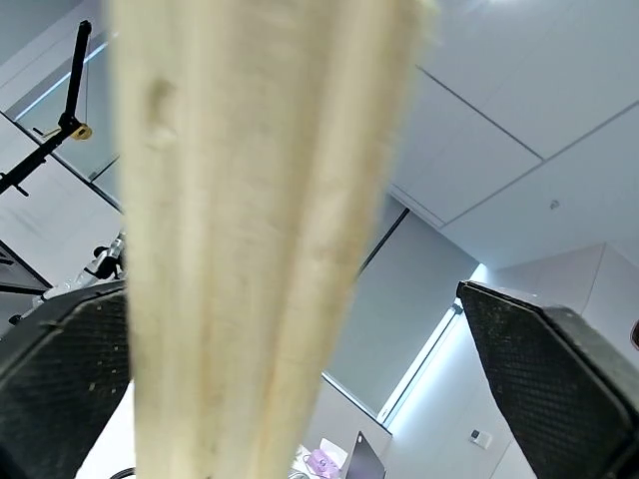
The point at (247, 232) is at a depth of 6.8 centimetres.
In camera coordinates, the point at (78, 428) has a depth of 6.3 centimetres.
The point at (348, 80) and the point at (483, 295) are 6.3 centimetres apart.
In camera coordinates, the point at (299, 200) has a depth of 6.7 centimetres.
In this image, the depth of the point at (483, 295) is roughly 8.2 centimetres.
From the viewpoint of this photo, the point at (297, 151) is 6.4 centimetres away.
